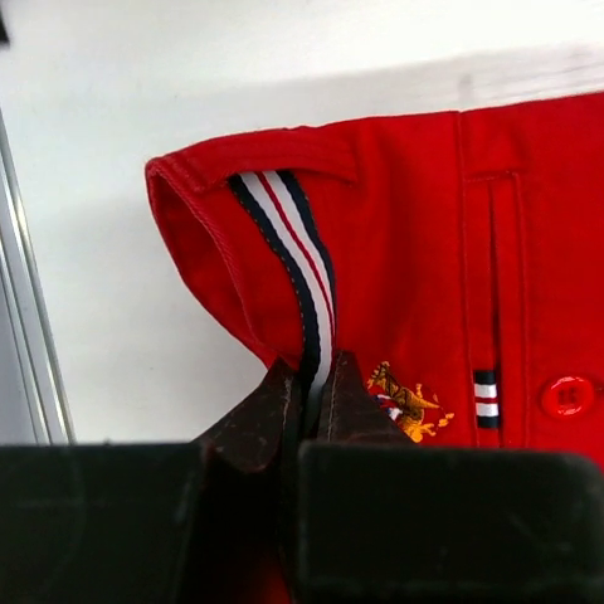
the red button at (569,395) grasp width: 2 cm.
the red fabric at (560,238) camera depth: 16 cm.
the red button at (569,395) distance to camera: 17 cm.
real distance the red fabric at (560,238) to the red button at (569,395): 5 cm.
